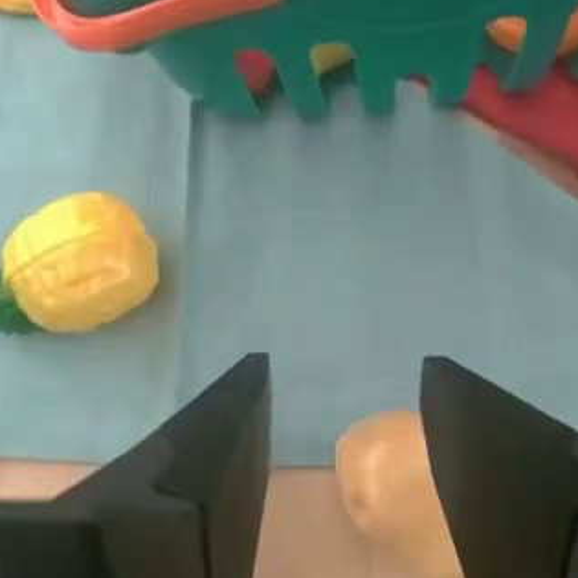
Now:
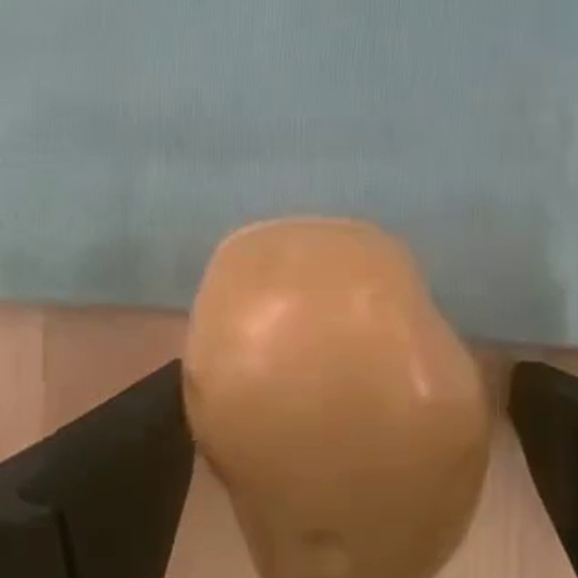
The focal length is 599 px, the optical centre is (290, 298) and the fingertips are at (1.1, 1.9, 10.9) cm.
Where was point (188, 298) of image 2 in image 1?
[331, 458]
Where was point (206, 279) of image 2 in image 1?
[332, 453]
